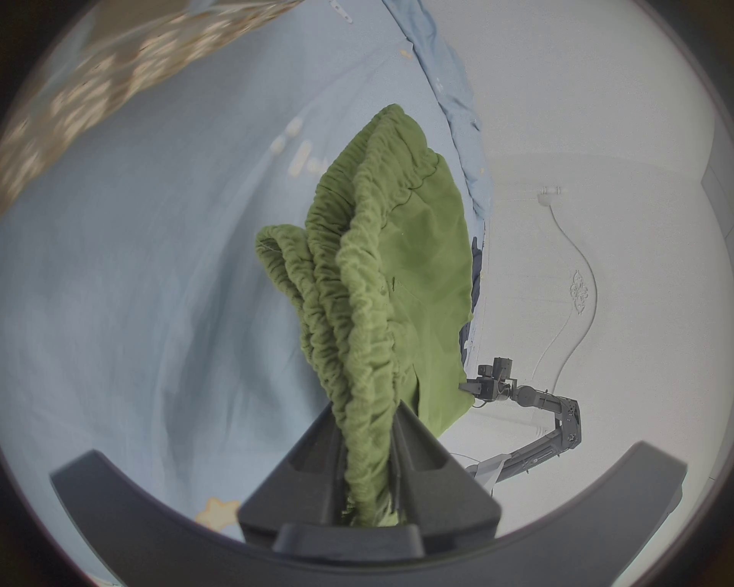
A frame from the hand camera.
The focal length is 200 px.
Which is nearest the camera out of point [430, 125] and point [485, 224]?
point [430, 125]
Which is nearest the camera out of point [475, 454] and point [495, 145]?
point [475, 454]
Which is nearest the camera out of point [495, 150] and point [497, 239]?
point [497, 239]
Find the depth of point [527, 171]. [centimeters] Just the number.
108.2
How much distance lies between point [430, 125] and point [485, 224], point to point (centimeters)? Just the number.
101.2
